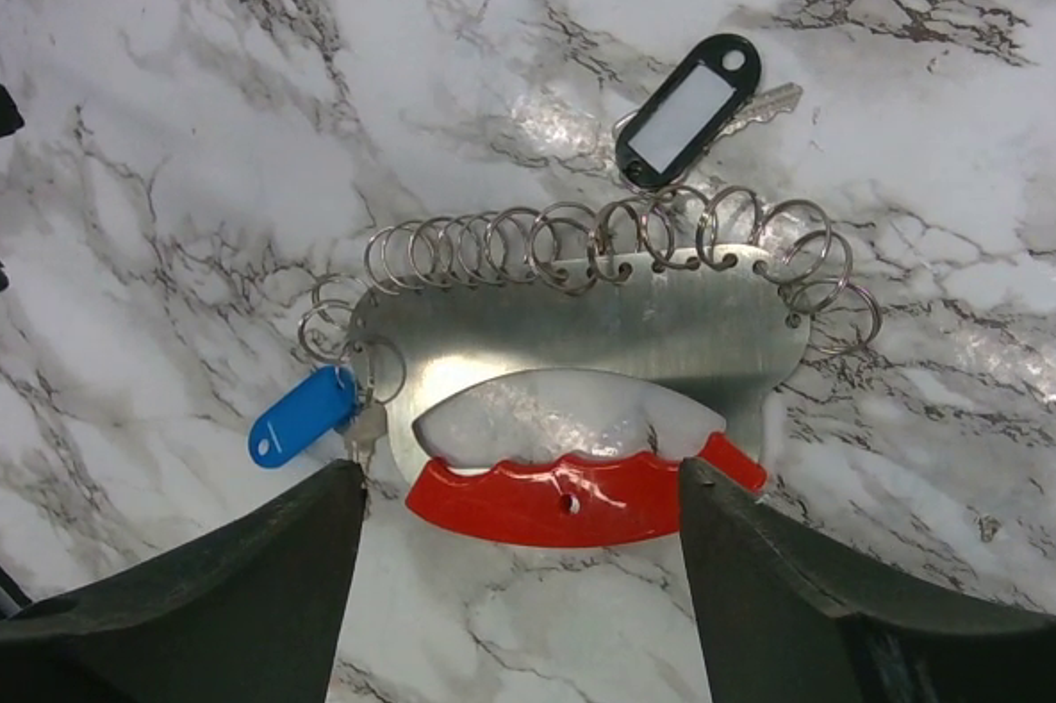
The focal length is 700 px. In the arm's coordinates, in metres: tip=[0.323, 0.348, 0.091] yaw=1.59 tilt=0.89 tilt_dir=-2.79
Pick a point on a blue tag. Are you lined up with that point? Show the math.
Blue tag: at (320, 405)
Where the gripper would land, going straight down: (616, 435)
Error right in the image ≈ -0.106 m
Error up in the image ≈ 0.007 m
Image right, in the arm's axes = (cos(yaw), sin(yaw)) = (cos(1.59), sin(1.59)) = (-0.019, 1.000)
Image up, in the arm's axes = (-sin(yaw), cos(yaw)) = (-1.000, -0.019)
Move = error right · image right + error up · image up = -0.106 · (-0.019, 1.000) + 0.007 · (-1.000, -0.019) = (-0.005, -0.106) m
New position = tip + move = (0.323, 0.348) + (-0.005, -0.106) = (0.318, 0.242) m
Length of the move = √((-0.005)² + (-0.106)²) = 0.106 m
Lined up (within 0.02 m)? 0.106 ≥ 0.02, so no
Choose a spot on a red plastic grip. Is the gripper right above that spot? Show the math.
Red plastic grip: at (573, 502)
Where the gripper would land, going straight down: (616, 435)
Error right in the image ≈ -0.012 m
Error up in the image ≈ -0.022 m
Image right, in the arm's axes = (cos(yaw), sin(yaw)) = (cos(1.59), sin(1.59)) = (-0.019, 1.000)
Image up, in the arm's axes = (-sin(yaw), cos(yaw)) = (-1.000, -0.019)
Move = error right · image right + error up · image up = -0.012 · (-0.019, 1.000) + (-0.022) · (-1.000, -0.019) = (0.022, -0.012) m
New position = tip + move = (0.323, 0.348) + (0.022, -0.012) = (0.345, 0.336) m
Length of the move = √(0.022² + (-0.012)²) = 0.025 m
Lined up (within 0.02 m)? 0.025 ≥ 0.02, so no
